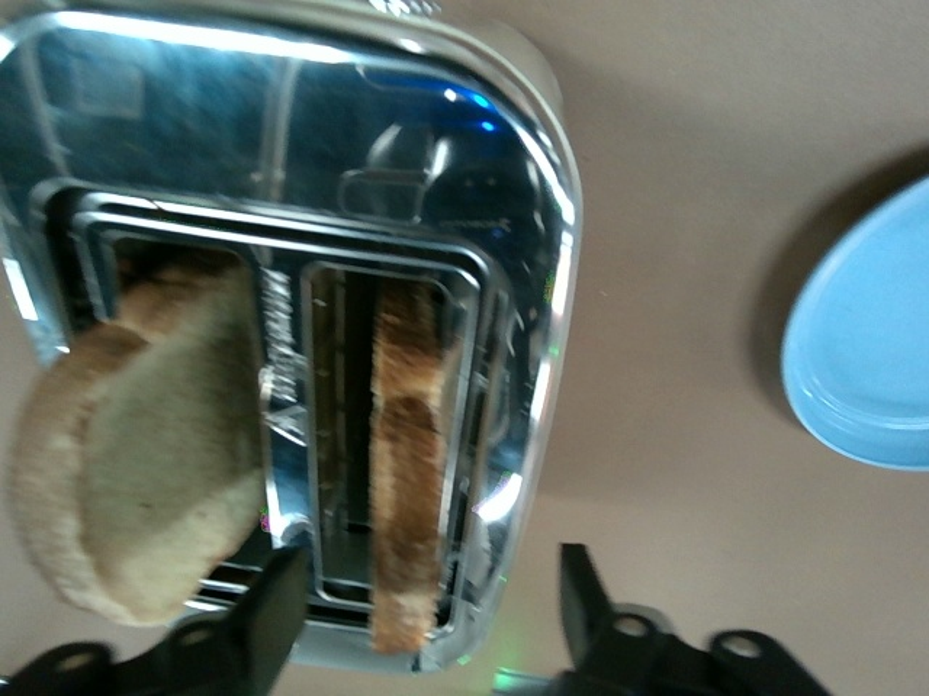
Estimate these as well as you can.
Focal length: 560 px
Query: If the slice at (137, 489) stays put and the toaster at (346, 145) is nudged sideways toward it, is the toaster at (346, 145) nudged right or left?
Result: left
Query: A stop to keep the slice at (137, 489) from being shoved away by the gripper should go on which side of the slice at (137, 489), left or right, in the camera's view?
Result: left
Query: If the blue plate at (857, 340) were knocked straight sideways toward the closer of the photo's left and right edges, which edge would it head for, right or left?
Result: right
